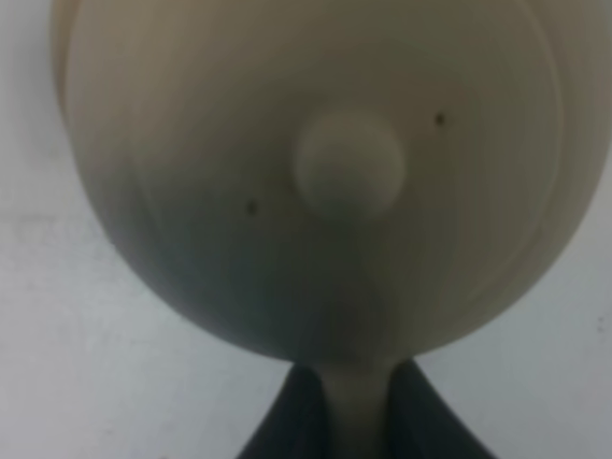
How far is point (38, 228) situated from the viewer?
0.158 meters

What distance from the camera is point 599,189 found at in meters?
0.158

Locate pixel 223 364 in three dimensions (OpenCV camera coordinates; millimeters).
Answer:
(-22, 35, 172)

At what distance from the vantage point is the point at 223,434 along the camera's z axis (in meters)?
0.180

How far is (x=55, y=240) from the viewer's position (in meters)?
0.159

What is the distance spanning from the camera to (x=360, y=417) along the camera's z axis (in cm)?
10.6

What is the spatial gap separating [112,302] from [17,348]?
2.7 centimetres

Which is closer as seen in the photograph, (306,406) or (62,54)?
(306,406)

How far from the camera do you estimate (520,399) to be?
179 mm

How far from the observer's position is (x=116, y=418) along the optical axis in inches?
6.96

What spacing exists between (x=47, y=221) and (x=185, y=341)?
0.044 m

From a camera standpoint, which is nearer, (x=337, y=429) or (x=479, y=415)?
(x=337, y=429)

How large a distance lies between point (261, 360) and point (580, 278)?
0.085 metres

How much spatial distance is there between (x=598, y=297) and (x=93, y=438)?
0.454ft

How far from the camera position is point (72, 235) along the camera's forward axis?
159 mm

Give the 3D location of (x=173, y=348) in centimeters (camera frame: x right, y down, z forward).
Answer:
(-3.4, 3.1, 17.0)

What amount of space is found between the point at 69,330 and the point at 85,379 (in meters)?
0.015

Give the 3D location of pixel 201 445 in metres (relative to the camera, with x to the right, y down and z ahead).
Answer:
(-0.028, 0.059, 0.181)

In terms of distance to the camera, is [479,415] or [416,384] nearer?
[416,384]

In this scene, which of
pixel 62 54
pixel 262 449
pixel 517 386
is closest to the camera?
pixel 262 449

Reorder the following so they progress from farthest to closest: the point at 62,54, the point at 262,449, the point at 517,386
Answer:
the point at 517,386 > the point at 62,54 > the point at 262,449

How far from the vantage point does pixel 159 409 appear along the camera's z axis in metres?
0.176

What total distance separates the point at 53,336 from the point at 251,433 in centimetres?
5.8
